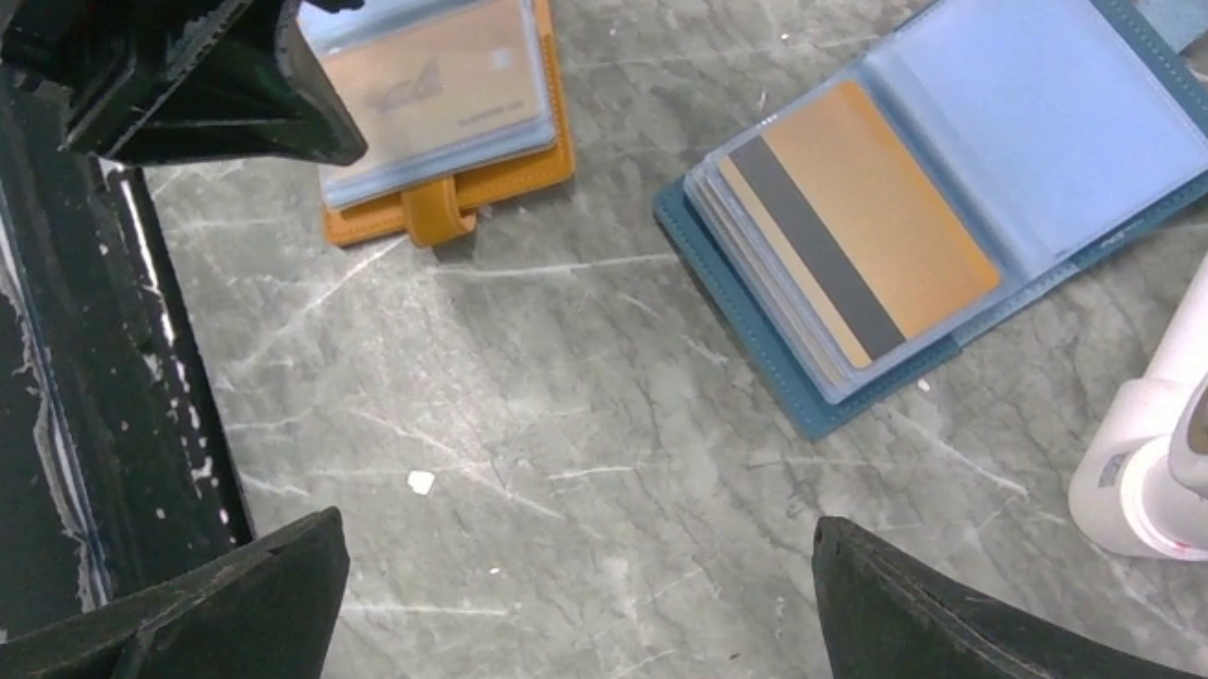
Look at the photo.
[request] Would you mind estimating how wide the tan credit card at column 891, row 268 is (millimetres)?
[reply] approximately 55 millimetres
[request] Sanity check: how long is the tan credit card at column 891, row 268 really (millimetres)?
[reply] approximately 85 millimetres
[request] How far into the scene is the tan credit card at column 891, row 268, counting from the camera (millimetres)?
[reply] approximately 257 millimetres
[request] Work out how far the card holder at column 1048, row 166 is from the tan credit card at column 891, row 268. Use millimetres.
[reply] approximately 58 millimetres
